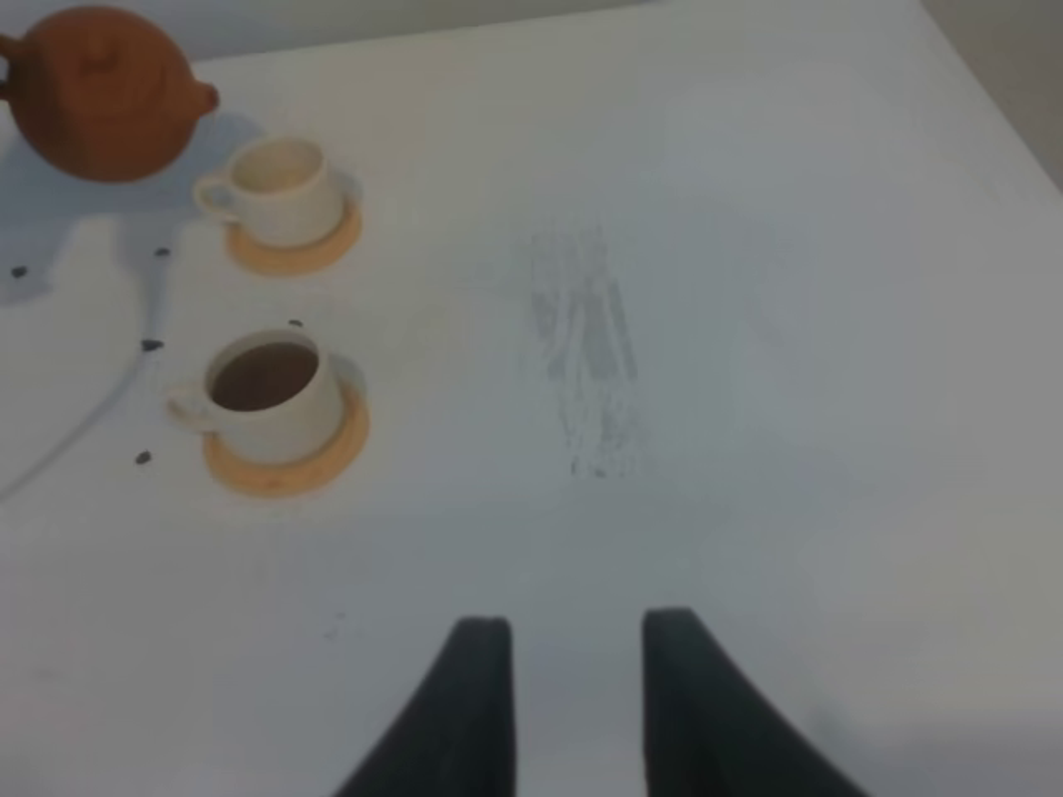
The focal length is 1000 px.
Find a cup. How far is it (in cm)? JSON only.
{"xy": [278, 186], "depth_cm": 52.0}
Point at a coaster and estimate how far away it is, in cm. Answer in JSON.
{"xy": [308, 474], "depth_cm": 42.2}
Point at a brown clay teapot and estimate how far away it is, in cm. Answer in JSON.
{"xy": [105, 95], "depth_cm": 42.4}
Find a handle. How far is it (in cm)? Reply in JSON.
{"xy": [208, 183], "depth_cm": 51.1}
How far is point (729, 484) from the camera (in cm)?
40.6
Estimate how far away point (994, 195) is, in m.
0.509
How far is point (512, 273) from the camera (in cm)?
50.2
